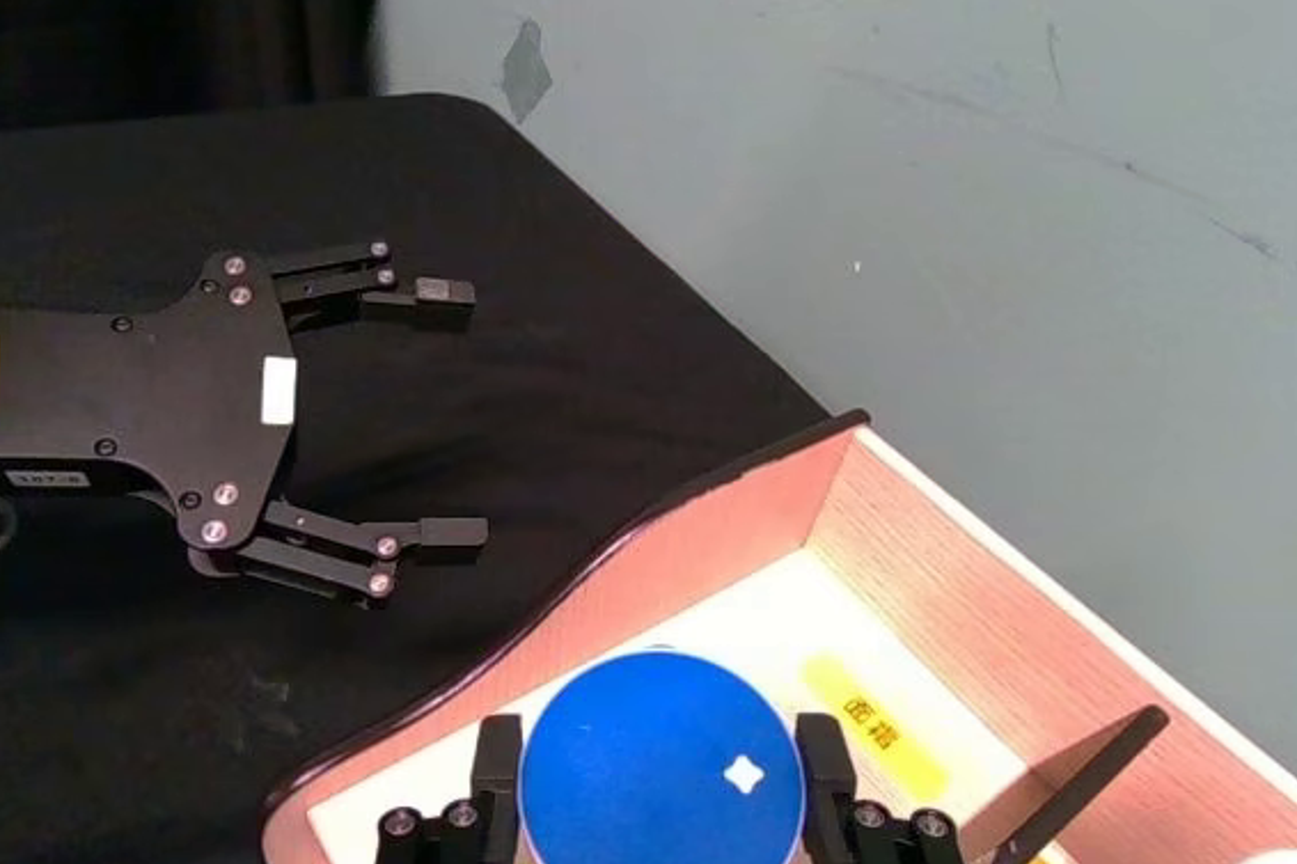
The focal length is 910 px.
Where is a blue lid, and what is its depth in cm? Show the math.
Location: (651, 787)
Endpoints: (521, 790), (803, 790)
Size in pixels = 803 − 521 = 282 px
Physical size ≈ 4.6 cm
Distance from the camera = focal length × physical size / size in pixels = 910 × 4.6 / 282 = 14.8 cm
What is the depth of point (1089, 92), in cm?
33.9
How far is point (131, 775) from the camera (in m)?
0.30
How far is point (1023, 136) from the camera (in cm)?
36.7
